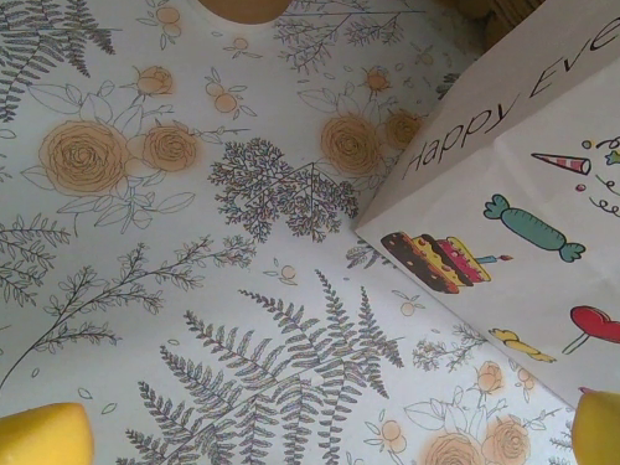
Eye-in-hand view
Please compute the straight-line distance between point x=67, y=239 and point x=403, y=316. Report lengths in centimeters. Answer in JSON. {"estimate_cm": 17.9}
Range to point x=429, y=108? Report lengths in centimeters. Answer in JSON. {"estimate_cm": 32.7}
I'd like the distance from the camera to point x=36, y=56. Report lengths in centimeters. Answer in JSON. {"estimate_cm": 24.8}
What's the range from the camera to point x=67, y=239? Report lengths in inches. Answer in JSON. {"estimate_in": 9.0}
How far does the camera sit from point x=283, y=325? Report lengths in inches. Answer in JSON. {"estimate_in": 9.8}
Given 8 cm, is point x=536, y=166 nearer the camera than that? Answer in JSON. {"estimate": false}
